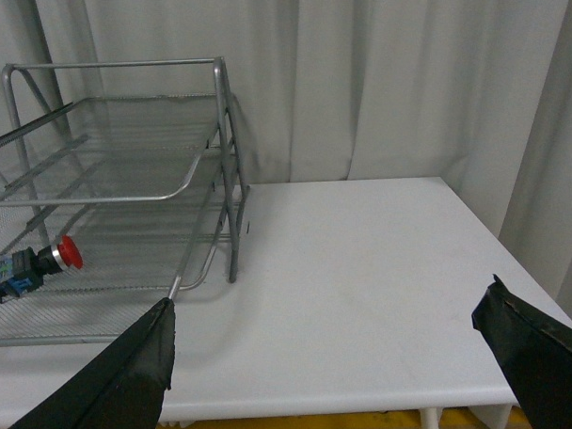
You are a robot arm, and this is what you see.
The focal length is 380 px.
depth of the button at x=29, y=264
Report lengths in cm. 36.7 cm.
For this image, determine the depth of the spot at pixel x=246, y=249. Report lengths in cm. 57.0 cm.
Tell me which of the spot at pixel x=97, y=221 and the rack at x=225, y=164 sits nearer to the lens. The rack at x=225, y=164.
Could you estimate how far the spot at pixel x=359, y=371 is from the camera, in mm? 384 mm.
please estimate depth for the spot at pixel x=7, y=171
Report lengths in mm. 453 mm.
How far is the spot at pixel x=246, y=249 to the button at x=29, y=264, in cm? 28.2 cm.
